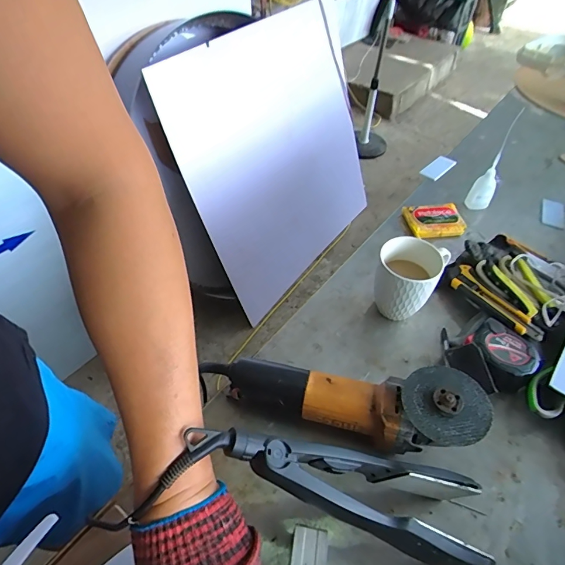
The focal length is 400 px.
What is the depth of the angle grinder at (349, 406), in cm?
46.2
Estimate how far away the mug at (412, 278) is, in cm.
57.4
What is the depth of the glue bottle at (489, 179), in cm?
72.2
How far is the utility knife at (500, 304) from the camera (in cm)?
58.5
